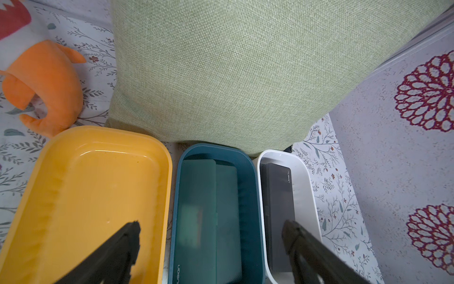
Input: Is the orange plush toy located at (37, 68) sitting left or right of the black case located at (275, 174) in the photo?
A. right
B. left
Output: B
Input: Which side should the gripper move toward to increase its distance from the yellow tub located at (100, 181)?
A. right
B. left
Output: A
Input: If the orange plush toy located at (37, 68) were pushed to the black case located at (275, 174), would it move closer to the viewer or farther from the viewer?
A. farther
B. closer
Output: A
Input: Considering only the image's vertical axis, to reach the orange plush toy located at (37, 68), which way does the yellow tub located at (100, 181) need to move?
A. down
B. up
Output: B
